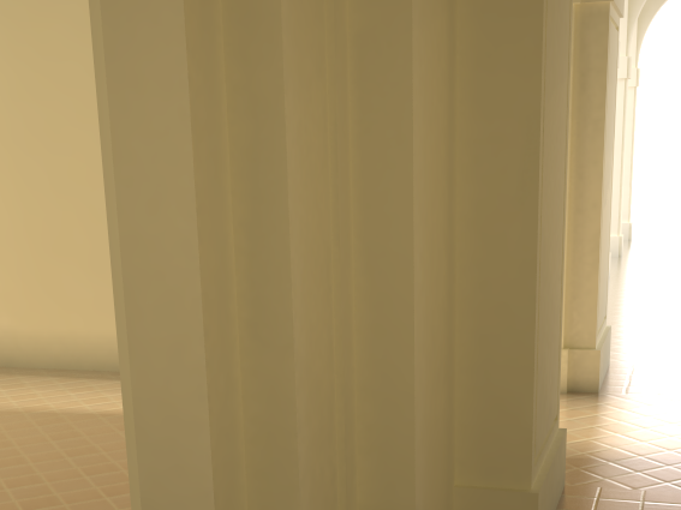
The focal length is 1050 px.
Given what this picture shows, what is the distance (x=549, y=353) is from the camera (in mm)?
6644

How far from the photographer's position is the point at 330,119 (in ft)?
16.2

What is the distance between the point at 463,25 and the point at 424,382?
194 centimetres

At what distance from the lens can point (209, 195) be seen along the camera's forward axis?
4317mm

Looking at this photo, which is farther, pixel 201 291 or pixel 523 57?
pixel 523 57

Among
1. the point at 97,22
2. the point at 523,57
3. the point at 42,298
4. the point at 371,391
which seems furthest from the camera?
the point at 42,298

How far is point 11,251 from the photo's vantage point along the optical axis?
12217 mm

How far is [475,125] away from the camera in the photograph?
595cm

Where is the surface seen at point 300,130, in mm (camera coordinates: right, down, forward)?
(-168, -512, 4590)

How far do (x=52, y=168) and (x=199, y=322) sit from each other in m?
8.21

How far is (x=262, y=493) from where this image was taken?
15.2ft

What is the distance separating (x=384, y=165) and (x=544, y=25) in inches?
54.5

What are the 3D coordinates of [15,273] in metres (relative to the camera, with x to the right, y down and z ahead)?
(-3.76, 0.21, 12.23)

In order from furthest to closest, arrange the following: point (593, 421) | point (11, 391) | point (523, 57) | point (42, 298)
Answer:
point (42, 298), point (11, 391), point (593, 421), point (523, 57)

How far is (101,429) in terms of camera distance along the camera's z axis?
937cm

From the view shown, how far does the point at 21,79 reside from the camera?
1193cm

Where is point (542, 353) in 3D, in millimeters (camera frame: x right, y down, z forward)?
(1203, 587, 6293)

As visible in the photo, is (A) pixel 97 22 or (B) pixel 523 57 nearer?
(A) pixel 97 22

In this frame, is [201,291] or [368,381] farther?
[368,381]

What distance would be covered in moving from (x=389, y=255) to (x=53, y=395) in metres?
6.68

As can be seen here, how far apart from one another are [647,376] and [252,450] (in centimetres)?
732

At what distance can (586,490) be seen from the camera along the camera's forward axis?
731 centimetres

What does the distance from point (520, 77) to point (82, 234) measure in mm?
7194
